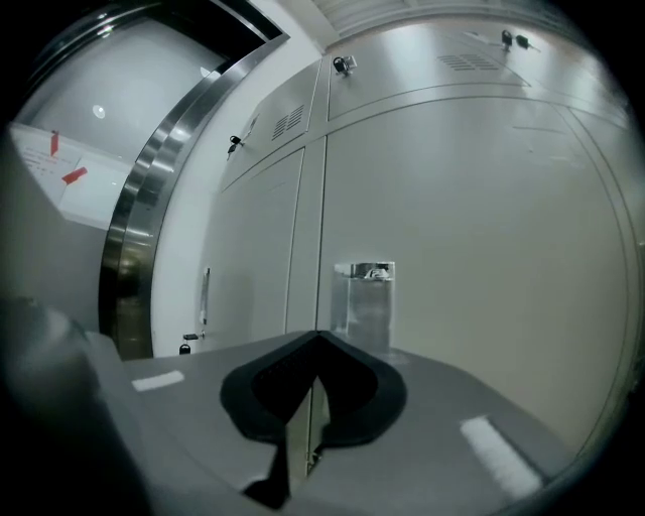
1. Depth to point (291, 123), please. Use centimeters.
20.1 cm
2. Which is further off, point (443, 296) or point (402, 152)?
point (402, 152)
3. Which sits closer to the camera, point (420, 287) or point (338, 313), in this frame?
point (420, 287)
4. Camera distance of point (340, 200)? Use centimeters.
12.0 cm
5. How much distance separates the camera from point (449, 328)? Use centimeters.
6.5 cm
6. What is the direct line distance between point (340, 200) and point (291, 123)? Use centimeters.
20.1 cm
